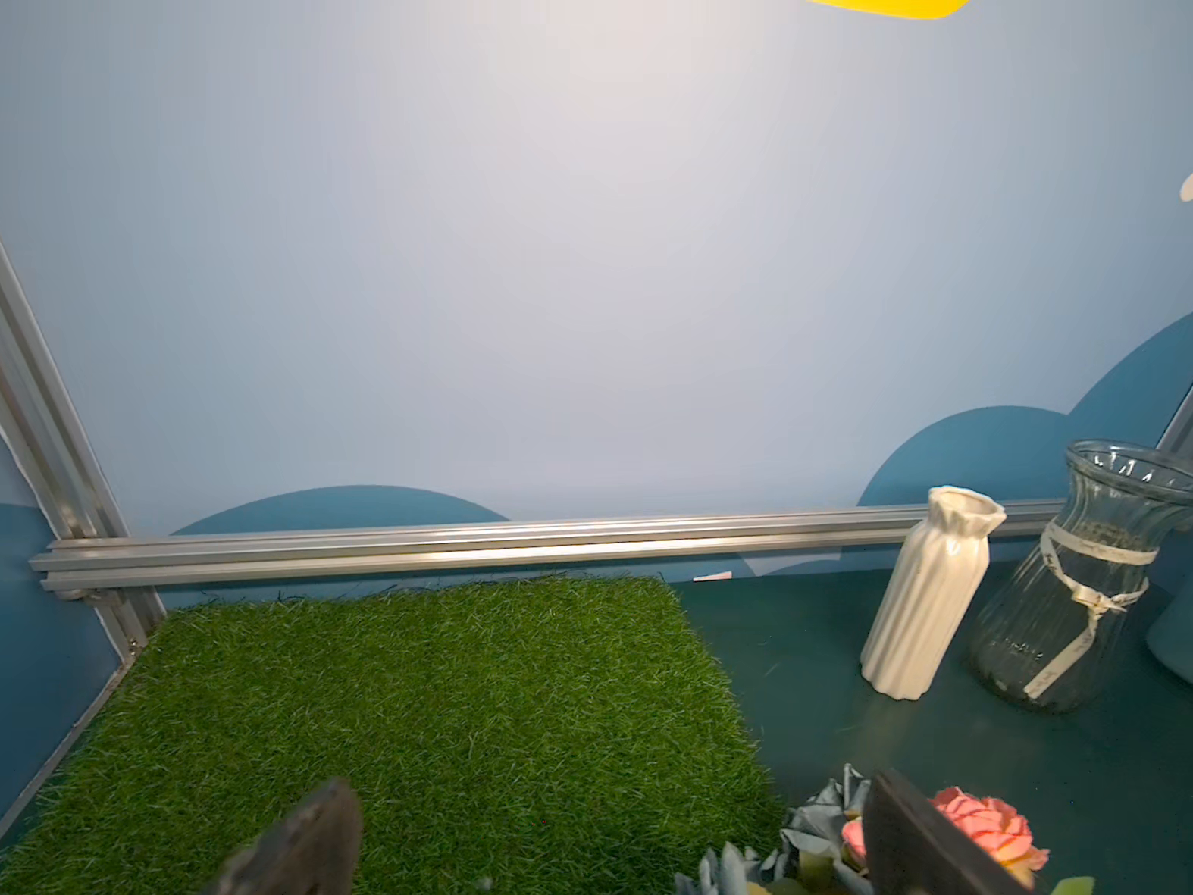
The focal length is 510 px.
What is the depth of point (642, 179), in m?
0.397
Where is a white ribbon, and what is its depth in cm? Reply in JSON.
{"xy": [1100, 604], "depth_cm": 38.8}
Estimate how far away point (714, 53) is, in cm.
36.7
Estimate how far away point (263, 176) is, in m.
0.350
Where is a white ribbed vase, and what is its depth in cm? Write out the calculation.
Location: (939, 570)
Edges: (880, 691), (975, 492)
Apparent size = √((975 - 880)² + (691 - 492)²) = 221 px
True size ≈ 17.7 cm
Depth = focal length · true size / apparent size = 510 · 17.7 / 221 = 40.8 cm
